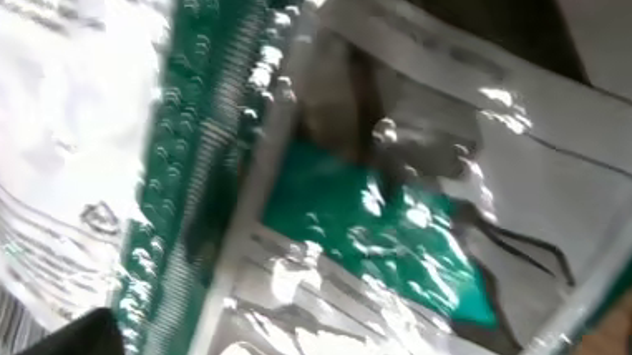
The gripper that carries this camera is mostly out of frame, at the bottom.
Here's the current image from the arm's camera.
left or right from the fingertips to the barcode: left
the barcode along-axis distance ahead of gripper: 3.1 cm
